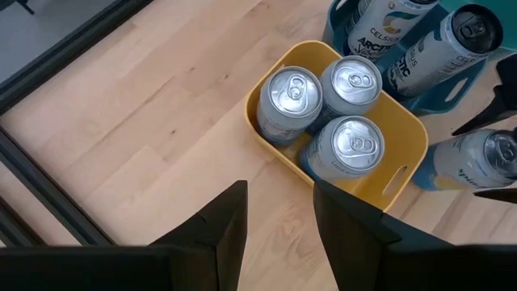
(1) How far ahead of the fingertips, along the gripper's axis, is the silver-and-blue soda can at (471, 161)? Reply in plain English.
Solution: It's 6.3 inches.
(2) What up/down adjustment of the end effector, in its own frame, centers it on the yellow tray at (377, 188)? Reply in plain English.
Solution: Shift 4.5 inches down.
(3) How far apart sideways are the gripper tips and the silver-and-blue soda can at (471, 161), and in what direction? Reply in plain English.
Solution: Roughly 8.4 inches right.
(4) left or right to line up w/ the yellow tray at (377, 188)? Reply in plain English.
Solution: Right, I think.
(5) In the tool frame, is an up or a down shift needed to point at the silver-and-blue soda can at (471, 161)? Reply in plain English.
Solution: Move down.
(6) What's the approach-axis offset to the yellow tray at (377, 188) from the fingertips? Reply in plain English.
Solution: 8.4 inches forward.
